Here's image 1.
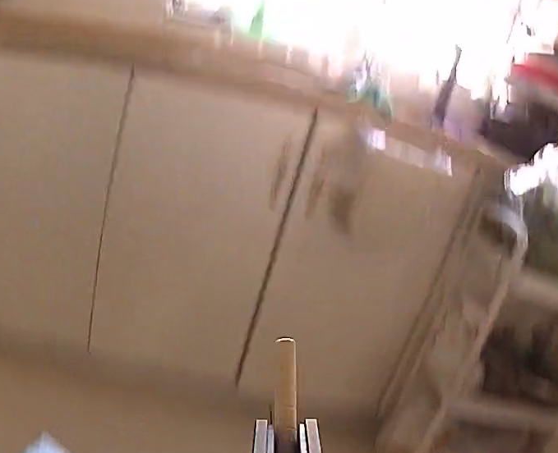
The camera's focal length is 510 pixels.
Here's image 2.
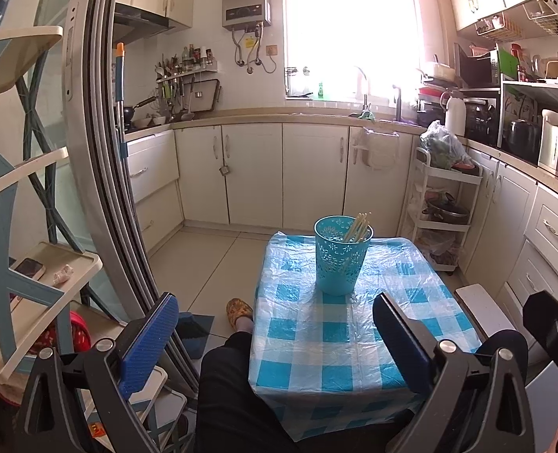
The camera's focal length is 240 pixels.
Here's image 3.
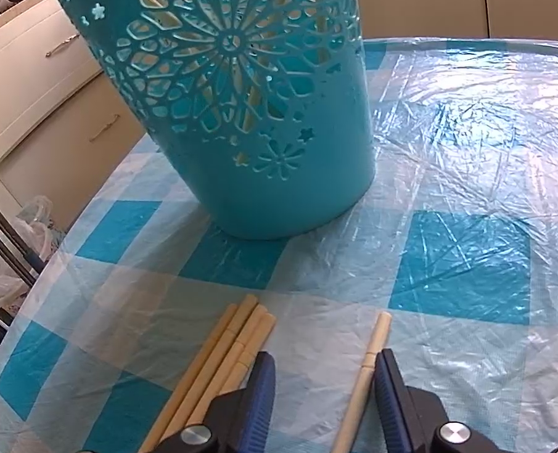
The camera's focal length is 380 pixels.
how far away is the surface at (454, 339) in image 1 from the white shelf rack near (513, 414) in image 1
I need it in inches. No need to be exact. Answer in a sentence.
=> As the crow flies, the white shelf rack near (513, 414) in image 1 to the surface at (454, 339) in image 1 is 8 in.
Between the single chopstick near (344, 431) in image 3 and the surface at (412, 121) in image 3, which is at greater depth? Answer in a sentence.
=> Between the single chopstick near (344, 431) in image 3 and the surface at (412, 121) in image 3, the more distant from the lens is the surface at (412, 121) in image 3.
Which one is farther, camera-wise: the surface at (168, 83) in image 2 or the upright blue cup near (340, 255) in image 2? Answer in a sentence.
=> Between the upright blue cup near (340, 255) in image 2 and the surface at (168, 83) in image 2, the one that lies farther from the camera is the surface at (168, 83) in image 2.
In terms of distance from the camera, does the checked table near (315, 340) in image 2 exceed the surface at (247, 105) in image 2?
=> no
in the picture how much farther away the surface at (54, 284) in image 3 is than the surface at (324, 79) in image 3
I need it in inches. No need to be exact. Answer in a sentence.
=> The depth offset of the surface at (54, 284) in image 3 relative to the surface at (324, 79) in image 3 is 4 in.
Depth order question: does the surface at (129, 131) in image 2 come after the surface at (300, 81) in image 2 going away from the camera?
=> no
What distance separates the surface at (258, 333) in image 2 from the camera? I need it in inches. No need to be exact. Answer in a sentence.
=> Looking through the camera, the surface at (258, 333) in image 2 is about 18 in away.
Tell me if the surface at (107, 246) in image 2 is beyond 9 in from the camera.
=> yes
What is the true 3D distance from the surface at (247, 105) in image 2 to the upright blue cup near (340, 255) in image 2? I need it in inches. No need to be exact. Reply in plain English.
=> Straight-line distance, the surface at (247, 105) in image 2 to the upright blue cup near (340, 255) in image 2: 64 in.
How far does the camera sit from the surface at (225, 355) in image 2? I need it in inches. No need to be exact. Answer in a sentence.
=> The distance from the camera to the surface at (225, 355) in image 2 is 17 in.
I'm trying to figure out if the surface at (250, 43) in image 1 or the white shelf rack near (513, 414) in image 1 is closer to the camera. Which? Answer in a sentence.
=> The nearer to the camera, of the surface at (250, 43) in image 1 and the white shelf rack near (513, 414) in image 1, is the white shelf rack near (513, 414) in image 1.
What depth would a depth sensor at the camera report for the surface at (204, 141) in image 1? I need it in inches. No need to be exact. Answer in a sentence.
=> The surface at (204, 141) in image 1 lies at roughly 39 in from the camera.
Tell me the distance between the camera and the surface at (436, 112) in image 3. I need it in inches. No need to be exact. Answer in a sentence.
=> The camera is separated from the surface at (436, 112) in image 3 by 9 in.
